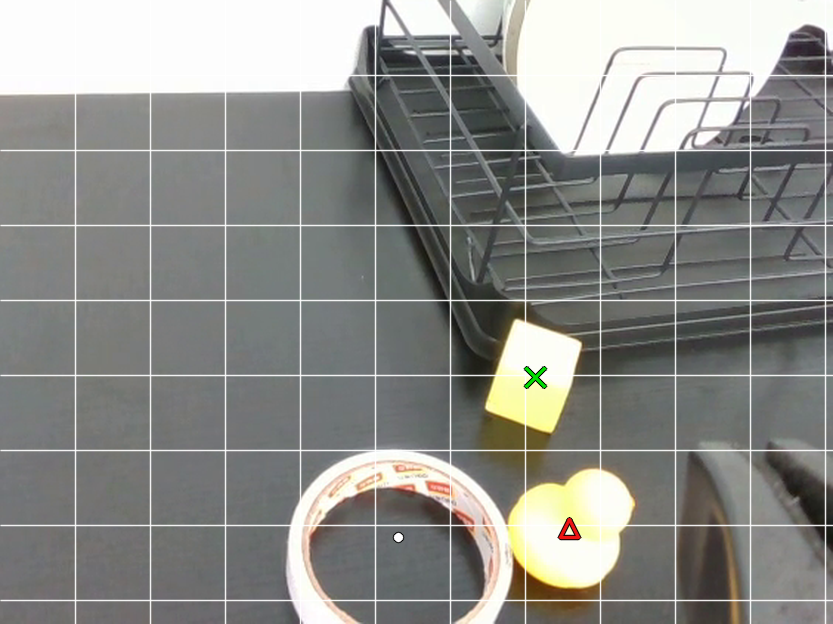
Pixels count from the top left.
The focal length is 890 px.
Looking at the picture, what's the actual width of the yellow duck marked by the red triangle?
Edge to edge, the yellow duck marked by the red triangle spans 5.3 centimetres.
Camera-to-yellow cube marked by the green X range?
Relative to the camera, the yellow cube marked by the green X sits at a depth of 44.0 centimetres.
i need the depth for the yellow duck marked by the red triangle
From the look of it, the yellow duck marked by the red triangle is 38.6 centimetres from the camera.
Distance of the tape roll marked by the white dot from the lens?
The distance between the lens and the tape roll marked by the white dot is 40.1 centimetres.
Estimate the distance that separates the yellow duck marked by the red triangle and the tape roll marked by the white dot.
distance from the yellow duck marked by the red triangle to the tape roll marked by the white dot is roughly 7.6 centimetres
